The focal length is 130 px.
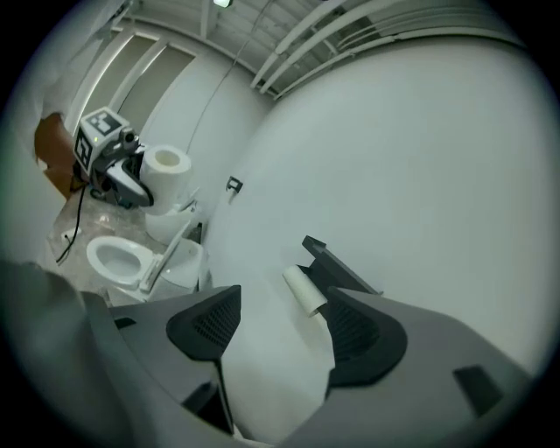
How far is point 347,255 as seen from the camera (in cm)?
27.8

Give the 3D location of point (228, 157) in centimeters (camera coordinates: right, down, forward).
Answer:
(-84.3, -104.5, 193.8)

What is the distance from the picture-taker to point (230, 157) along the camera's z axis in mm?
1950

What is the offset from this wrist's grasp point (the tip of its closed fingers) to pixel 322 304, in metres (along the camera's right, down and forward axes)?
(0.077, 0.087, 0.090)

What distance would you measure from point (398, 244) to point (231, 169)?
7.325ft

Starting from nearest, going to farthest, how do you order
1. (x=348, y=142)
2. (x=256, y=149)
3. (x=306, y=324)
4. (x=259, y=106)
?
(x=306, y=324), (x=348, y=142), (x=256, y=149), (x=259, y=106)

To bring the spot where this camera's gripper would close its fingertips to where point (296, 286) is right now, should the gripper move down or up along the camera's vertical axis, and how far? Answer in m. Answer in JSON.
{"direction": "down", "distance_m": 0.063}

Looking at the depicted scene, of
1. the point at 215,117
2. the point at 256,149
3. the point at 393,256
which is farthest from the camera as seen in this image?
the point at 215,117

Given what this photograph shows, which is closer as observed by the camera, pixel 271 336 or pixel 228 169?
pixel 271 336

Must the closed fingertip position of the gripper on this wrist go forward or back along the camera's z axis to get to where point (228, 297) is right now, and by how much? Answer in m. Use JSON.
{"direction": "back", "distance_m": 0.031}

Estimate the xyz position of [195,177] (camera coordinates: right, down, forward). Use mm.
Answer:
(-1345, -712, 1816)

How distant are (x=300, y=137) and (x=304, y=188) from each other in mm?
397

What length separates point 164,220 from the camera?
1124 mm

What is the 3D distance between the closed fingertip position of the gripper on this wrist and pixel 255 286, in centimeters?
42.3

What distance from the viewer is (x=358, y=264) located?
0.254 m

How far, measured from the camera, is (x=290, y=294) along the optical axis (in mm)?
349

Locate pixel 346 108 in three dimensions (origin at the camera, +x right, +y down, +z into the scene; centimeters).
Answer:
(30.4, -52.6, 45.6)

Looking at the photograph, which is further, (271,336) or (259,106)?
(259,106)

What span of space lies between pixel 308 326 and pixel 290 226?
30.7cm

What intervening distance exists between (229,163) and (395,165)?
2.213 meters

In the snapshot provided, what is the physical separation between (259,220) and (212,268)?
2.044ft

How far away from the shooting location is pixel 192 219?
1.308 meters

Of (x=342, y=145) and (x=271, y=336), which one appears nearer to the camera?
(x=271, y=336)

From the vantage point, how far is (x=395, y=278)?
189 mm

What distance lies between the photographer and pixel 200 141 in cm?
165.1

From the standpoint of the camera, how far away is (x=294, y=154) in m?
0.641

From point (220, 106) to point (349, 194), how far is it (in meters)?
2.404
